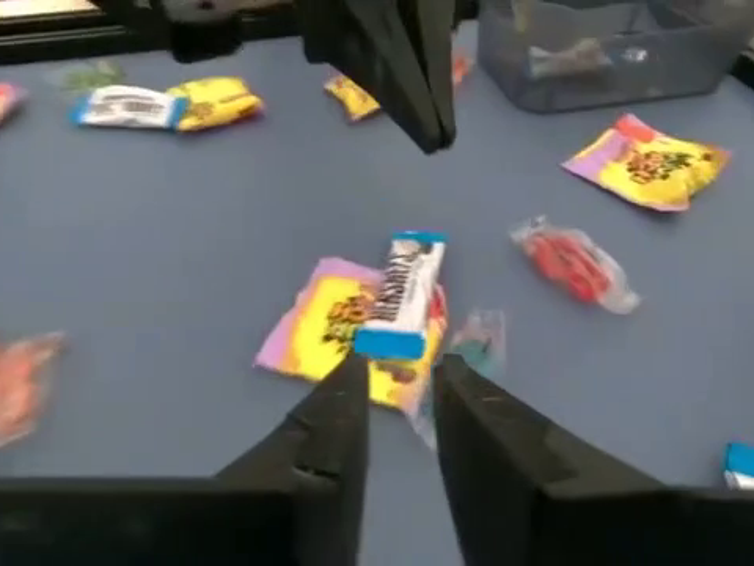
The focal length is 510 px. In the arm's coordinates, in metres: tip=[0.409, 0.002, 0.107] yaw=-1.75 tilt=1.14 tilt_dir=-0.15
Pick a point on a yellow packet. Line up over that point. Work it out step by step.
Yellow packet: pixel (223, 102)
Spot straight below the gripper: (410, 548)
Error right in the image ≈ -0.123 m
Error up in the image ≈ 0.319 m
Image right, in the arm's axes = (cos(yaw), sin(yaw)) = (cos(-1.75), sin(-1.75)) = (-0.178, -0.984)
Image up, in the arm's axes = (-sin(yaw), cos(yaw)) = (0.984, -0.178)
Move = error right * image right + error up * image up = -0.123 * (-0.178, -0.984) + 0.319 * (0.984, -0.178) = (0.336, 0.064) m
New position = tip + move = (0.409, 0.002) + (0.336, 0.064) = (0.745, 0.066) m
Length of the move = sqrt(0.336^2 + 0.064^2) = 0.342 m
Lined up to begin with (within 0.02 m)? 0.342 >= 0.02, so no
